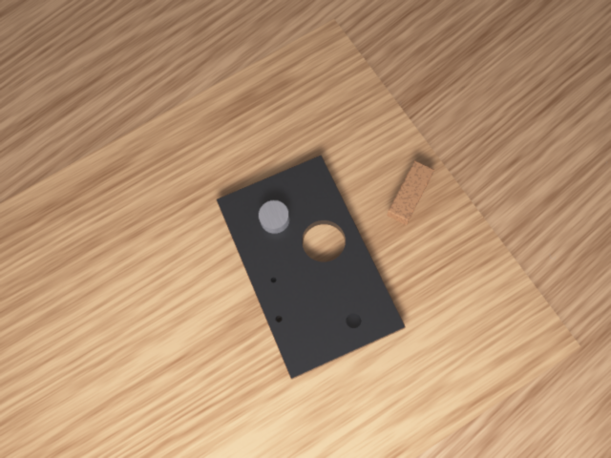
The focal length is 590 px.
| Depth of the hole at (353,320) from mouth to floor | 0.8 cm |
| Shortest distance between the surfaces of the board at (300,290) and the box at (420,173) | 2.9 cm |
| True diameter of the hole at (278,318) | 0.5 cm |
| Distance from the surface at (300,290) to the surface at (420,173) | 14.1 cm |
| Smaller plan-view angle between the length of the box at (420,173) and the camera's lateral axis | 61° |
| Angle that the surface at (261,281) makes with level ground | 0° |
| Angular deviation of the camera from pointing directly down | 17° |
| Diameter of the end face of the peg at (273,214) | 2.4 cm |
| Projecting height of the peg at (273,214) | 1.3 cm |
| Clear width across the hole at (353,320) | 1.2 cm |
